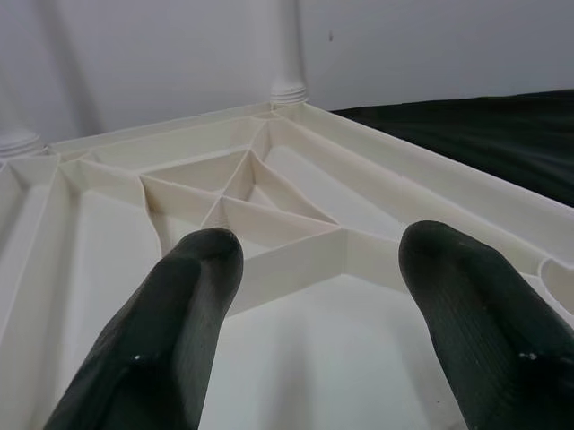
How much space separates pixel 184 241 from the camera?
0.288 feet

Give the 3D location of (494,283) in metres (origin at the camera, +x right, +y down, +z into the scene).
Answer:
(0.037, 0.012, 0.065)

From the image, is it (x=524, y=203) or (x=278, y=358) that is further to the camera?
(x=524, y=203)

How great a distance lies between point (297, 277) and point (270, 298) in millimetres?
21

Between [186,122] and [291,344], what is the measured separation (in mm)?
362

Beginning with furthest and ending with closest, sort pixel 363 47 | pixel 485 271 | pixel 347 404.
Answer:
pixel 363 47 → pixel 347 404 → pixel 485 271

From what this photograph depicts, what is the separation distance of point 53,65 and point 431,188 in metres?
0.48

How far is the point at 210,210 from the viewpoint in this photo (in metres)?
0.26

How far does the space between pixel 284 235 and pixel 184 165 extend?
0.14 m

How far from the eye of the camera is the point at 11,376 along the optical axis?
0.16m

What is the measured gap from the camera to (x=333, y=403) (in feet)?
0.51

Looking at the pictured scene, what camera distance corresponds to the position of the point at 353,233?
0.22m

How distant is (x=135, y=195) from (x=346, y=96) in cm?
36.4

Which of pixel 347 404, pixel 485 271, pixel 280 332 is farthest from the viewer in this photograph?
pixel 280 332

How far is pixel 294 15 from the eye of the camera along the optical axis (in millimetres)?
475

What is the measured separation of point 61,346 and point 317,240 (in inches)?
6.02

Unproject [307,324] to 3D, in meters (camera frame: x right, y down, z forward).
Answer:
(0.009, 0.059, 0.198)

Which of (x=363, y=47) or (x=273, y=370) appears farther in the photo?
(x=363, y=47)

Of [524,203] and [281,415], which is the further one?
[524,203]

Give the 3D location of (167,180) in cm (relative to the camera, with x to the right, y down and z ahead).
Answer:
(-11.0, -3.3, 31.9)

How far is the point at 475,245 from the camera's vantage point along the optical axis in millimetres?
77

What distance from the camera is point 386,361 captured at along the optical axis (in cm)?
17.0

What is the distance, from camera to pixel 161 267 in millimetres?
72
